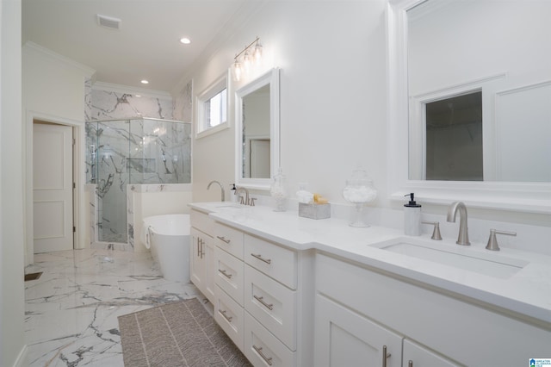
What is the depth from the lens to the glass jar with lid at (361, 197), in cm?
137.3
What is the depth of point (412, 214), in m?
1.146
